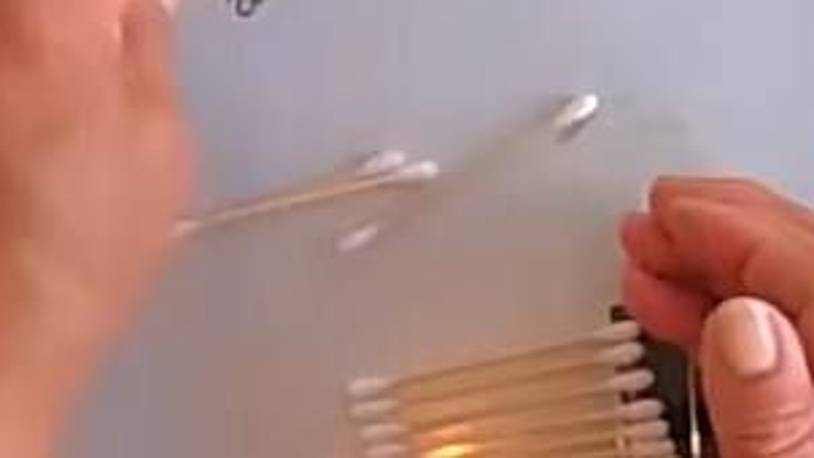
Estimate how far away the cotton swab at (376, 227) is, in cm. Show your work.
Edge pixels: (343, 252), (599, 102)
Real span ~ 7.2 cm
Apparent span = sqrt((599 - 343)**2 + (252 - 102)**2) = 297 px
Focal length ~ 1570 px
Distance from the camera = focal length * real span / apparent span = 1570 * 7.2 / 297 = 38.1 cm
